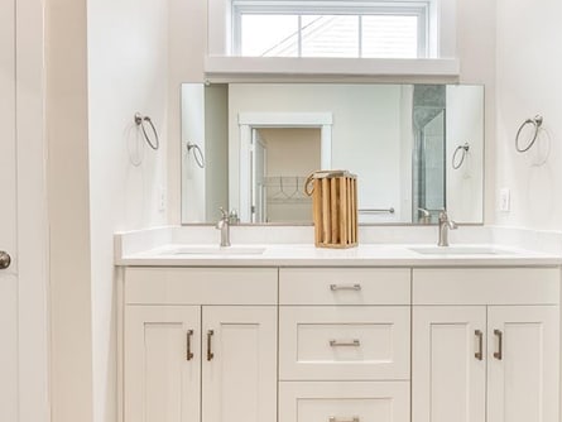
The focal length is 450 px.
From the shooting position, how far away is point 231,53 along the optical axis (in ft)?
8.09

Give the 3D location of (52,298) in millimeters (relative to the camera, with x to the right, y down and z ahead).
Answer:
(-777, 301, 1600)

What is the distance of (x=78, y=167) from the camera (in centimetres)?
158

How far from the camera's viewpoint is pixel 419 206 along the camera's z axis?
93.5 inches

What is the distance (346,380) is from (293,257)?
526mm

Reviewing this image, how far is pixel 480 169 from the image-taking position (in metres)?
2.37

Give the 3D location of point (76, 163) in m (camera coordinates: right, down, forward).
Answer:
(-0.69, -0.16, 1.58)

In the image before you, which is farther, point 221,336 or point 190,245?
point 190,245

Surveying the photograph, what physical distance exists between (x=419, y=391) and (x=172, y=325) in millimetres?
1002

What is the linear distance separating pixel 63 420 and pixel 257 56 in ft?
6.07

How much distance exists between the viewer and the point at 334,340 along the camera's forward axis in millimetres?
1754

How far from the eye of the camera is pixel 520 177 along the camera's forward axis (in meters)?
2.09

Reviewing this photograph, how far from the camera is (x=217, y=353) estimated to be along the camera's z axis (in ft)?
5.81

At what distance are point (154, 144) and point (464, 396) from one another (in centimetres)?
177

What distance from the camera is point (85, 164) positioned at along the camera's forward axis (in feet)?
5.19

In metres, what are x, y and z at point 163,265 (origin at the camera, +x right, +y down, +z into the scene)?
(-0.45, 0.21, 1.79)

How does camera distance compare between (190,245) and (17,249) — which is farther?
(190,245)

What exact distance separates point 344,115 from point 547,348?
1438mm

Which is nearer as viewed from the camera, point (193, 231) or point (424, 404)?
point (424, 404)

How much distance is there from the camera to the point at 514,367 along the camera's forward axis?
5.64ft

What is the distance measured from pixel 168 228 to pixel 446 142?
5.03ft
